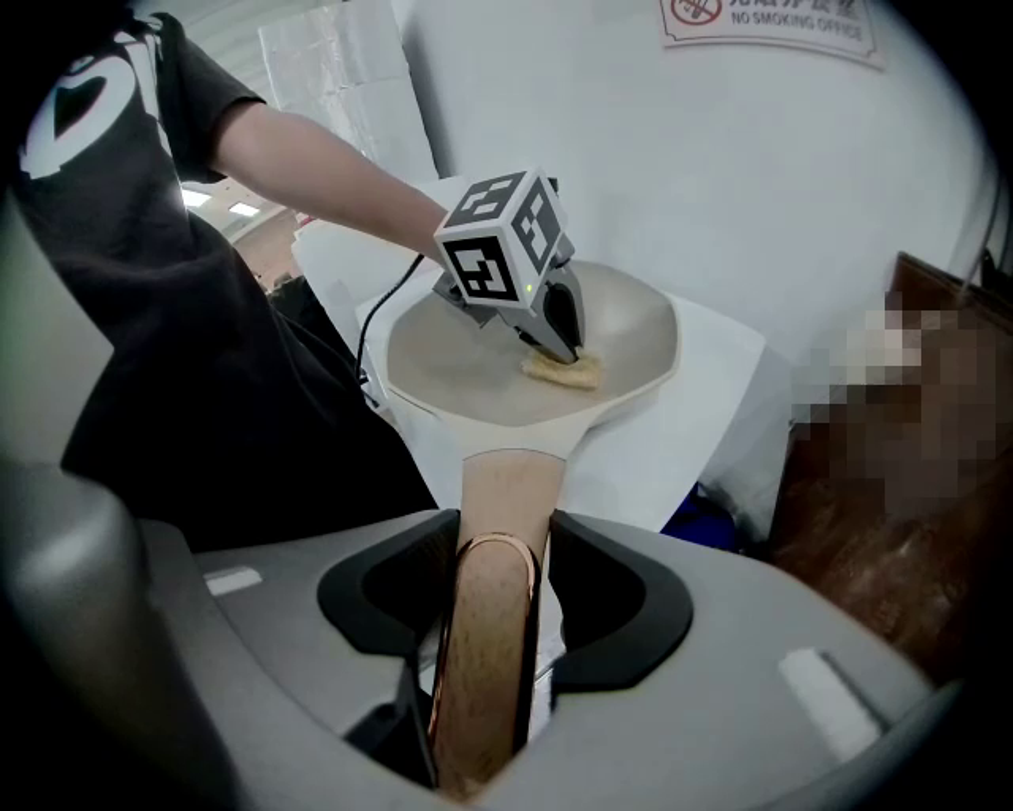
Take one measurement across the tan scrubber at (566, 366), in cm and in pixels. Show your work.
Actual size ≈ 8.8 cm
Edge pixels: (525, 360), (602, 372)
Size in the image = sqrt((602 - 525)^2 + (372 - 360)^2) = 78 px
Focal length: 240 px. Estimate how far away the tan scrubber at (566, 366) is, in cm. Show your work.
Depth = focal length * actual size / size in the image = 240 * 8.8 / 78 = 27.1 cm
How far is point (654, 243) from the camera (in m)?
0.305
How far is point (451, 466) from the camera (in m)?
0.198
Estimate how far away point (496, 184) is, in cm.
13.8
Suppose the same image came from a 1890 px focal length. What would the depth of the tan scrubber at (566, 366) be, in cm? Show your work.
Depth = focal length * actual size / size in the image = 1890 * 8.8 / 78 = 213.2 cm
